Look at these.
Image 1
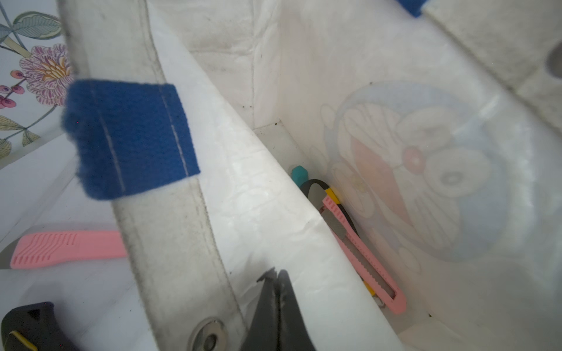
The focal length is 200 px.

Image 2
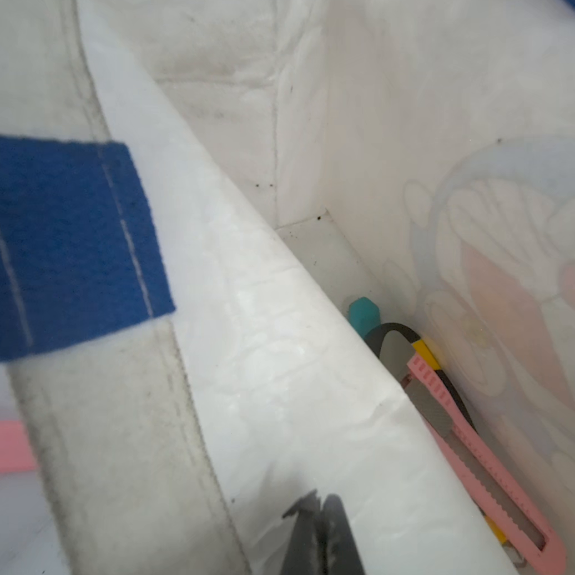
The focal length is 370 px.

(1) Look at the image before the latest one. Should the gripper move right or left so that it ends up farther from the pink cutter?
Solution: left
